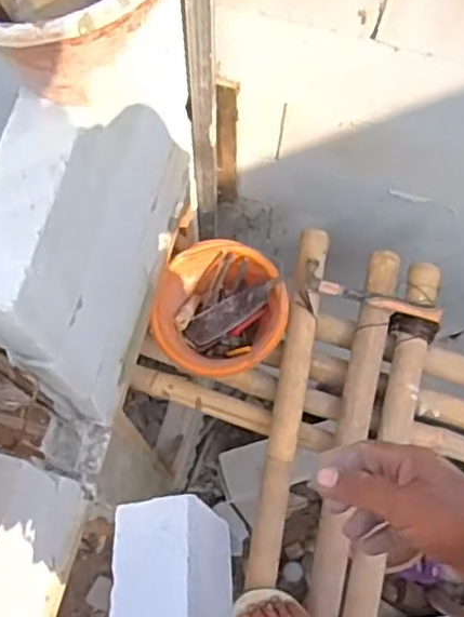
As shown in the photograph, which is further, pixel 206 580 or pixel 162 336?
pixel 162 336

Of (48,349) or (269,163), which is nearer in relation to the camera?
(48,349)

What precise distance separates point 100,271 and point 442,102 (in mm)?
668

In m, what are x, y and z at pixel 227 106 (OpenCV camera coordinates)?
(-0.008, -0.376, 1.344)

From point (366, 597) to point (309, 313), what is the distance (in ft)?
1.825

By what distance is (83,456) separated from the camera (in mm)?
1194

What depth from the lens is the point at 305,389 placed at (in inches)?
56.62

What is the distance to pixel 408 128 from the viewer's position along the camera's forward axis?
1326mm

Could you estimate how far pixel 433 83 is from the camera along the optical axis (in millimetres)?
1168

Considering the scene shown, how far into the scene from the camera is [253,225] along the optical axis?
1846 mm

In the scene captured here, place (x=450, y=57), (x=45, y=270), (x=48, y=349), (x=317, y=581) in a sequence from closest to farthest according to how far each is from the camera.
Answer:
1. (x=45, y=270)
2. (x=48, y=349)
3. (x=450, y=57)
4. (x=317, y=581)

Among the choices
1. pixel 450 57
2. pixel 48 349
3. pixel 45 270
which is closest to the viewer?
pixel 45 270

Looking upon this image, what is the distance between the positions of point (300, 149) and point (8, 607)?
0.984 meters

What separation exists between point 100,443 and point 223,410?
349 mm

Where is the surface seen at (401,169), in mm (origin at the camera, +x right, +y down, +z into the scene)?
(343, -281, 1455)

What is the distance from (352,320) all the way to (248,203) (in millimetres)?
435

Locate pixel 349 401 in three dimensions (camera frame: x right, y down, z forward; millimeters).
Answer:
(240, 190, 1438)

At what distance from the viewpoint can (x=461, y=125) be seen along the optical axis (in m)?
1.271

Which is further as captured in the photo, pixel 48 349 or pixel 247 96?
pixel 247 96

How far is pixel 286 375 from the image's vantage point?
1453 mm

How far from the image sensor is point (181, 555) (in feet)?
1.582

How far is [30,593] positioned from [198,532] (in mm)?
720

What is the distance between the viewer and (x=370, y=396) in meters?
1.424
